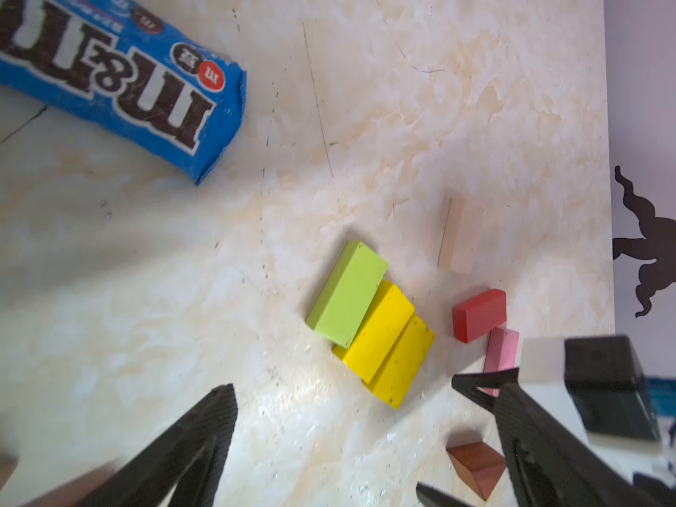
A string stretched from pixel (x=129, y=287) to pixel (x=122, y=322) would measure 16mm.
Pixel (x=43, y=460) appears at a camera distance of 136mm.
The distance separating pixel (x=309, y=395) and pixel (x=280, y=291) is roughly 70mm.
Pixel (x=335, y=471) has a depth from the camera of 207mm.
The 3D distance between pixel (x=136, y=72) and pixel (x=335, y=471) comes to 245mm.
